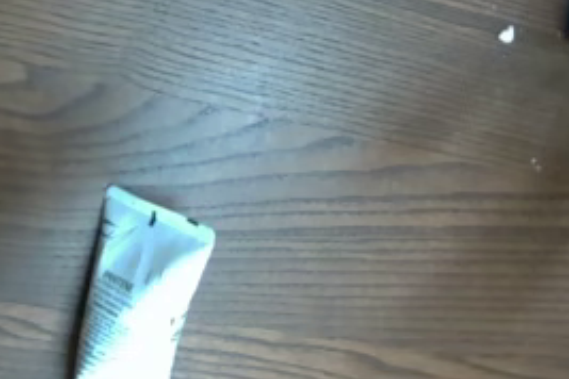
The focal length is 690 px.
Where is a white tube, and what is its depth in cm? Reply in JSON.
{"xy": [154, 243], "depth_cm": 33.6}
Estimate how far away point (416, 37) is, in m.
0.421
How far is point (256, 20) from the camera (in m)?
0.392
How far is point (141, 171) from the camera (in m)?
0.376
